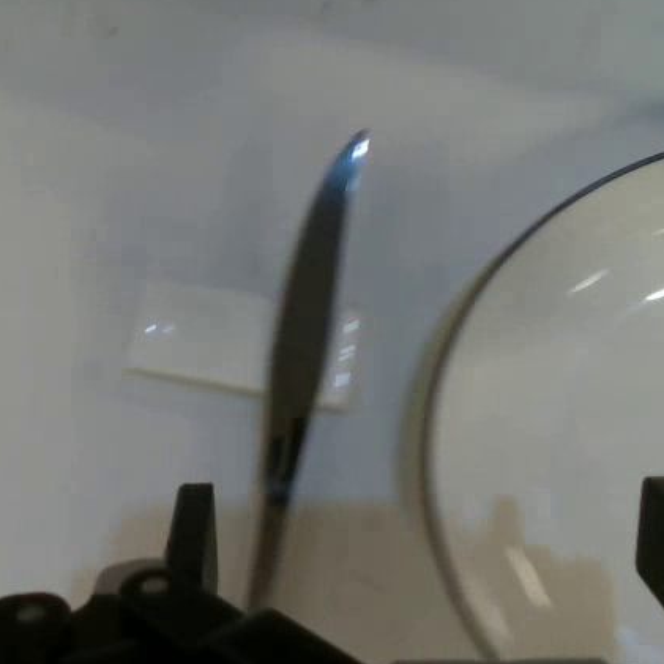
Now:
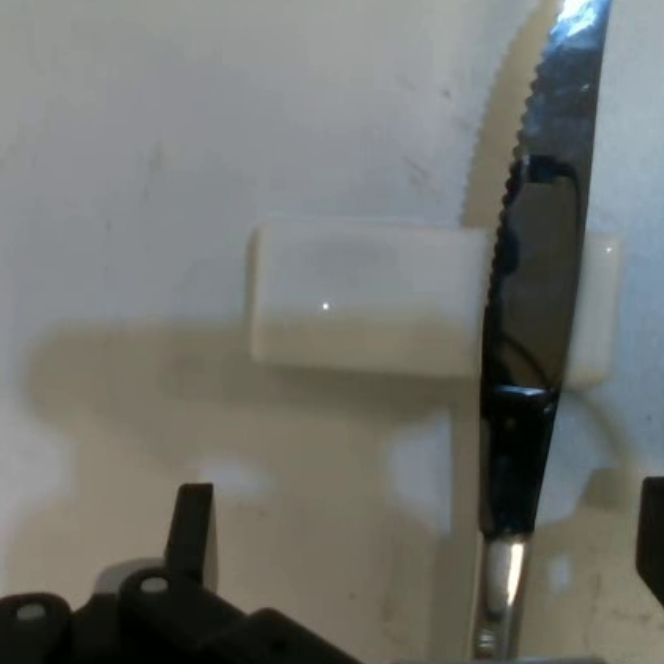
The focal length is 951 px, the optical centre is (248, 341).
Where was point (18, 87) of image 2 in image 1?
[13, 181]
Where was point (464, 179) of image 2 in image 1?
[282, 268]
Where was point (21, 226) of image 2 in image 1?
[0, 268]
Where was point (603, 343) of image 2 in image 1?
[343, 375]
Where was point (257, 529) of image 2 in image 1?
[120, 486]
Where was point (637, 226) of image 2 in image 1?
[386, 310]
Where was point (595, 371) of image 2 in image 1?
[336, 393]
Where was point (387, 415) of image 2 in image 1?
[215, 417]
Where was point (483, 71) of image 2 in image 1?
[301, 202]
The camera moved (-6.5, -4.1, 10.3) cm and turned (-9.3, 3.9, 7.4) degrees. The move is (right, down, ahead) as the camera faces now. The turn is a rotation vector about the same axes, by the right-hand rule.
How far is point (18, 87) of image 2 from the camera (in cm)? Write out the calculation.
In image 1: (13, 181)
Lens distortion: small
Without the rotation = (13, 181) rotated by (9.3, -3.9, -7.4) degrees = (-98, 50)
Disparity in x = -98 − 18 = -116 px
Pixels from centre = -98 − 248 = -346 px
Depth = (focal length × move right − pixels from centre × move ahead) ÷ disparity = (951 × (-6.5) − (-346) × 10.3) ÷ (-116) = (-6181.5 − (-3563.8)) ÷ (-116) = -2617.7 ÷ (-116) = 22.6 cm
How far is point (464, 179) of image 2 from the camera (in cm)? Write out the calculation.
In image 1: (282, 268)
Lens distortion: small
Without the rotation = (282, 268) rotated by (9.3, -3.9, -7.4) degrees = (197, 110)
Disparity in x = 197 − 464 = -267 px
Pixels from centre = 197 − 248 = -51 px
Depth = (focal length × move right − pixels from centre × move ahead) ÷ disparity = (951 × (-6.5) − (-51) × 10.3) ÷ (-267) = (-6181.5 − (-525.3)) ÷ (-267) = -5656.2 ÷ (-267) = 21.2 cm
